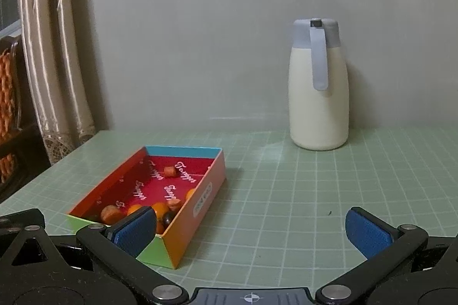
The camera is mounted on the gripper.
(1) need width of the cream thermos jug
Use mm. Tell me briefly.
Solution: About 120 millimetres across.
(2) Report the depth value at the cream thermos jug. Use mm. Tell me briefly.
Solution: 485 millimetres from the camera.
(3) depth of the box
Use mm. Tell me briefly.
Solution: 511 millimetres or so.
